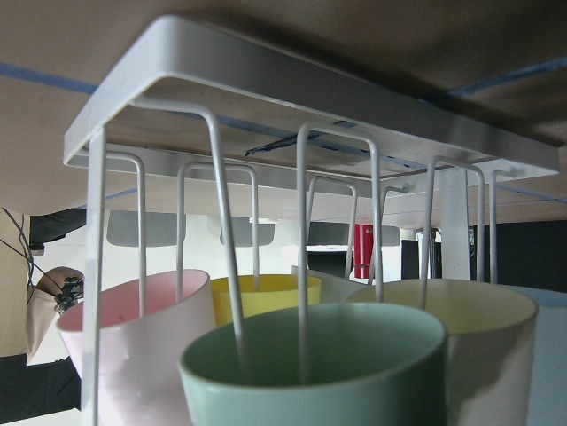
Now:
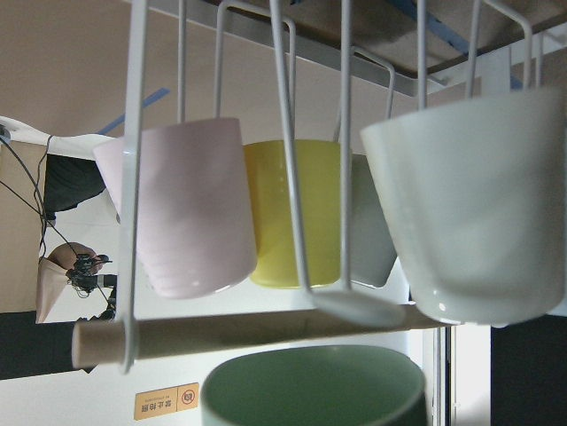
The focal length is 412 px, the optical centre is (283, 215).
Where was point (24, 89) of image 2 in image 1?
out of view
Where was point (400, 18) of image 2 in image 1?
[355, 155]
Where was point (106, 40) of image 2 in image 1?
[73, 172]
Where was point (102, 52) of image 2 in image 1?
[70, 177]
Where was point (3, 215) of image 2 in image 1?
out of view
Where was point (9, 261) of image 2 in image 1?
out of view
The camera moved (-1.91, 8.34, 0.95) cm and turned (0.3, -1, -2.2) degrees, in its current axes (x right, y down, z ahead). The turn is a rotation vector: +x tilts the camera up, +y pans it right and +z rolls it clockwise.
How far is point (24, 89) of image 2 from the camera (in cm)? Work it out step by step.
In image 1: out of view, so can't triangulate
Depth by eye ≈ 36.1 cm
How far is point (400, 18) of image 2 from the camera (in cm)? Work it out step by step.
In image 1: (355, 155)
Lens distortion: small
With the camera's turn undone = (355, 155) rotated by (-0.3, 1, 2.2) degrees = (365, 160)
Shift in y = 160 - 18 = 142 px
Pixels from centre = 160 - 215 = -55 px
Depth = (focal length · move down - pixels from centre · move ahead) / shift = (412 · 8.34 - (-55) · 0.95) / 142 = (3436.08 - (-52.25)) / 142 = 3488.33 / 142 = 24.6 cm
